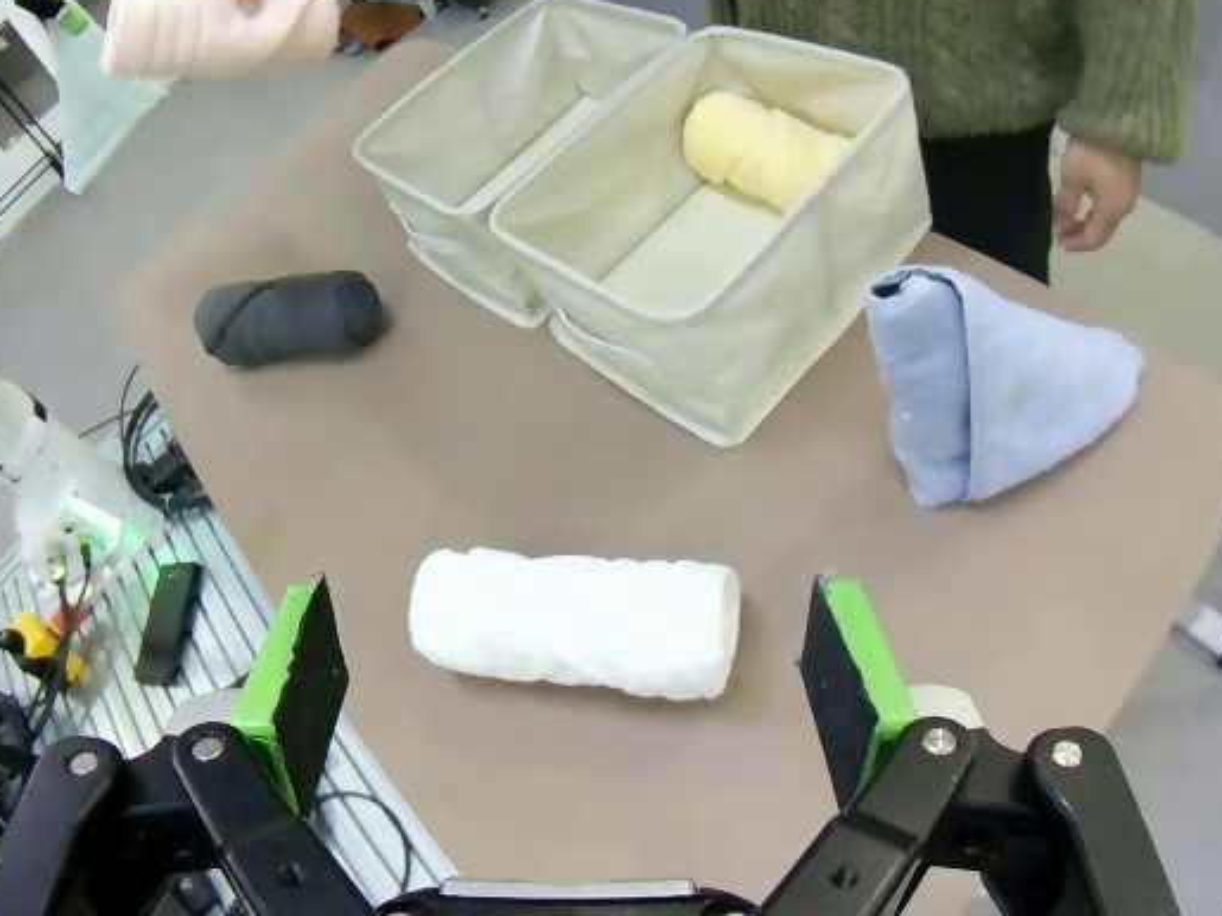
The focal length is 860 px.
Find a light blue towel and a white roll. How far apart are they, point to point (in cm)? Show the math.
Light blue towel: pixel (1004, 387), depth: about 44.7 cm
White roll: pixel (644, 630), depth: about 47.4 cm
Difference across the image: about 24.9 cm
Depth difference = 47.4 - 44.7 = 2.7 cm
Total distance = sqrt(difference across the image^2 + depth difference^2) = sqrt(24.9^2 + 2.7^2) = 25.0 cm
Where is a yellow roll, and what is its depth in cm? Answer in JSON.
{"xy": [750, 145], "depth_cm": 68.2}
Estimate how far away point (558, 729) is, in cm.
53.5
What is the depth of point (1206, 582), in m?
1.05
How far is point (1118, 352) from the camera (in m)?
0.49
